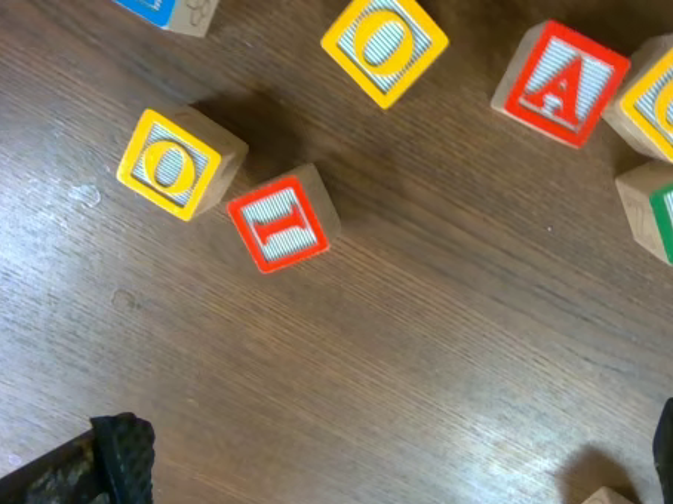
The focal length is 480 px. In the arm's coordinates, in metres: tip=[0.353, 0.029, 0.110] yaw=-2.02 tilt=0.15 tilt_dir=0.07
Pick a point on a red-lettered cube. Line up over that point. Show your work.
Red-lettered cube: at (285, 215)
Spot straight below the gripper: (407, 256)
Offset right in the picture ≈ -0.044 m
Offset up in the picture ≈ 0.024 m
Picture right, in the arm's axes = (cos(yaw), sin(yaw)) = (cos(-2.02), sin(-2.02)) = (-0.434, -0.901)
Picture up, in the arm's axes = (-sin(yaw), cos(yaw)) = (0.901, -0.434)
Move = offset right × picture right + offset up × picture up = -0.044 × (-0.434, -0.901) + 0.024 × (0.901, -0.434) = (0.041, 0.029) m
New position = tip + move = (0.353, 0.029) + (0.041, 0.029) = (0.394, 0.058) m
Length of the move = √(0.041² + 0.029²) = 0.050 m
Lined up before the move (within 0.02 m)? 0.050 ≥ 0.02, so no
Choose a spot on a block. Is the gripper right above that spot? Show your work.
Block: at (564, 74)
Spot straight below the gripper: (407, 256)
Offset right in the picture ≈ 0.048 m
Offset up in the picture ≈ 0.072 m
Picture right, in the arm's axes = (cos(yaw), sin(yaw)) = (cos(-2.02), sin(-2.02)) = (-0.434, -0.901)
Picture up, in the arm's axes = (-sin(yaw), cos(yaw)) = (0.901, -0.434)
Move = offset right × picture right + offset up × picture up = 0.048 × (-0.434, -0.901) + 0.072 × (0.901, -0.434) = (0.044, -0.074) m
New position = tip + move = (0.353, 0.029) + (0.044, -0.074) = (0.397, -0.045) m
Length of the move = √(0.044² + (-0.074)²) = 0.086 m
Lined up (within 0.02 m)? 0.086 ≥ 0.02, so no
